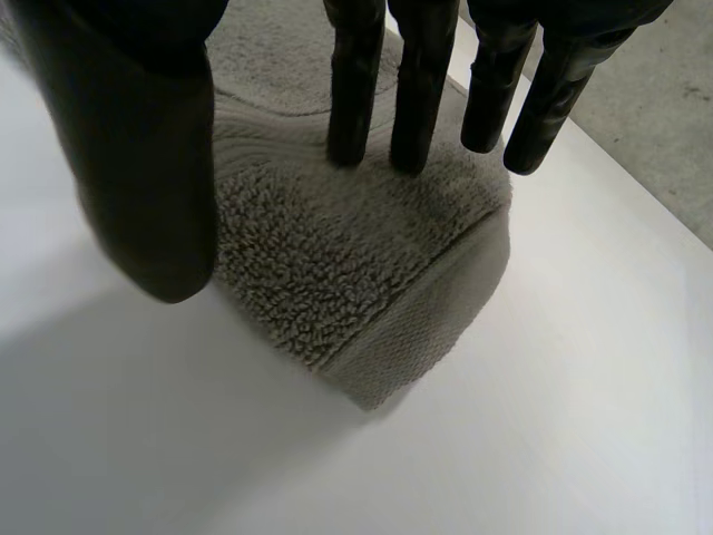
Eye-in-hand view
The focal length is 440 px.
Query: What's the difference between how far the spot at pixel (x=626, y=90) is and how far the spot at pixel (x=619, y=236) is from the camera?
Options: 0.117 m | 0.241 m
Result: 0.117 m
